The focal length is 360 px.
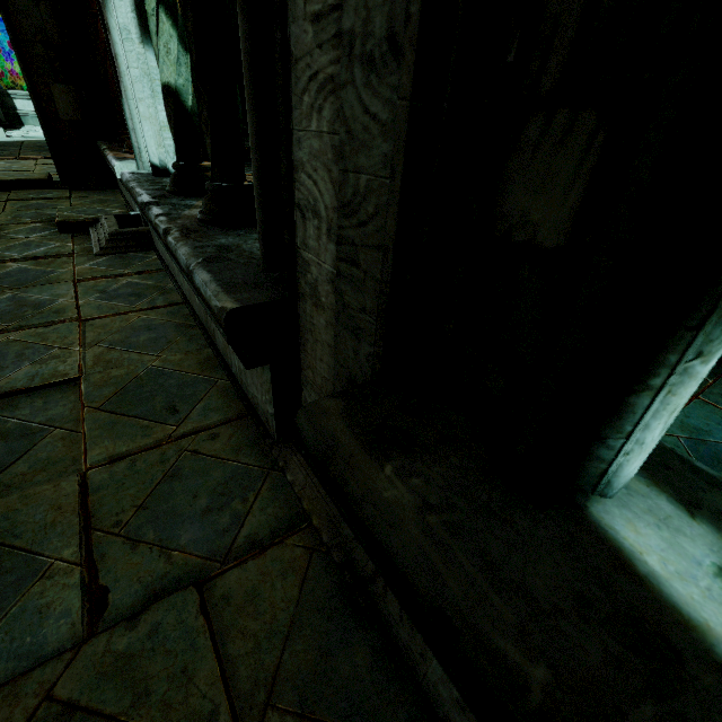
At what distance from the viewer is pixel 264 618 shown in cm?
112

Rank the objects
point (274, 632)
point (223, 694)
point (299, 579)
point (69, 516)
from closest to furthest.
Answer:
point (223, 694)
point (274, 632)
point (299, 579)
point (69, 516)

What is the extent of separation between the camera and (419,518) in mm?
613

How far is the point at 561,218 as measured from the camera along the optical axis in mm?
599

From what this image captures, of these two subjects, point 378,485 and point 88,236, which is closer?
point 378,485

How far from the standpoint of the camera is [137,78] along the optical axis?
3035 mm

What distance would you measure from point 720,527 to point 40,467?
228 cm

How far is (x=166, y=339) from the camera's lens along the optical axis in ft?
8.25

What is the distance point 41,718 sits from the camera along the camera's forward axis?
891 millimetres

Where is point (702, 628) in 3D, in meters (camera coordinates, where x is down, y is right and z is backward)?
(0.37, 0.47, -0.50)

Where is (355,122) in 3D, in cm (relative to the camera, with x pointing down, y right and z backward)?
(-52, -1, -78)

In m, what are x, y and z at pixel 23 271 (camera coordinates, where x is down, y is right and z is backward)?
(-0.83, -3.12, -3.33)

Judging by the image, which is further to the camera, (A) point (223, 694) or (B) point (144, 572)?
(B) point (144, 572)

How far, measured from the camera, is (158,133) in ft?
10.7

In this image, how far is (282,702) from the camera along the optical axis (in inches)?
37.8

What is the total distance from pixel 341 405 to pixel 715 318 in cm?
65

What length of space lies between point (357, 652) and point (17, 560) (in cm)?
119

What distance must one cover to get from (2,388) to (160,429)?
3.27 ft

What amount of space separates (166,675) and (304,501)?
623mm

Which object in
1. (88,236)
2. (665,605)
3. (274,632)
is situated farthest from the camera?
(88,236)

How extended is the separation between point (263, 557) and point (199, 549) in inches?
10.1

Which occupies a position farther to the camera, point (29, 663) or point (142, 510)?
point (142, 510)

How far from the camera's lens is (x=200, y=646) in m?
1.03
